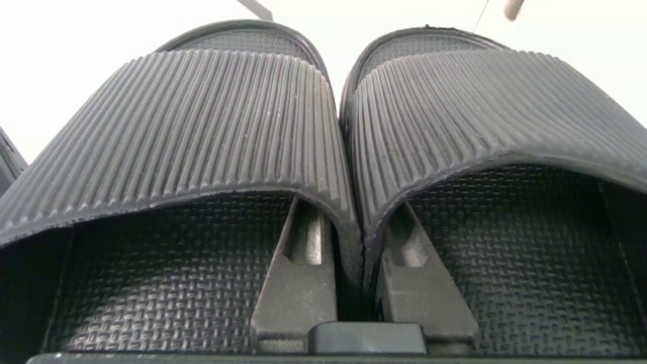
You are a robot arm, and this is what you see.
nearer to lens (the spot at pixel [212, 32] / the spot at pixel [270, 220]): The spot at pixel [270, 220].
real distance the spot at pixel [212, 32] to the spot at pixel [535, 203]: 150 mm.
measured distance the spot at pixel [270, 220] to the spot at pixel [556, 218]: 87 mm.
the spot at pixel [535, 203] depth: 102 mm.
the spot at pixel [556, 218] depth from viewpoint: 100 mm.
